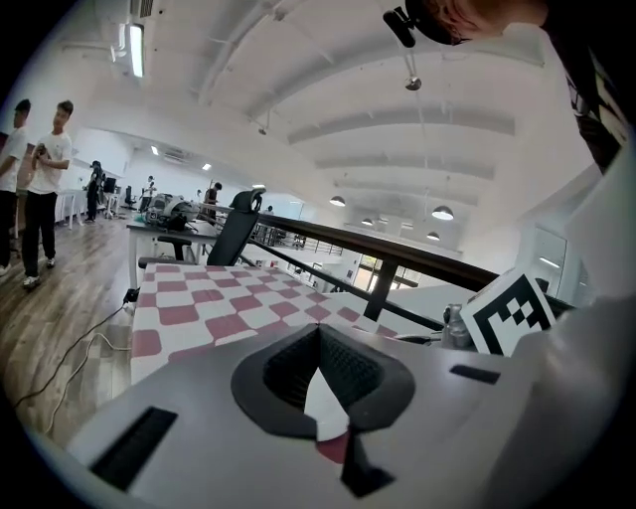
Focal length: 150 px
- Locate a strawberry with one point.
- I don't see any strawberry in this image.
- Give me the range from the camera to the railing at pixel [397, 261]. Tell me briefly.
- From the viewpoint of this photo, the railing at pixel [397, 261] is 0.52 meters away.
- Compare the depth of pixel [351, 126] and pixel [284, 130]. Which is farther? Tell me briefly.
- Of pixel [351, 126] and pixel [284, 130], the one sitting further away is pixel [284, 130].
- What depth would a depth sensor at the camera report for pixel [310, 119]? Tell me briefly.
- The distance from the camera to pixel [310, 119] is 3.11 meters.
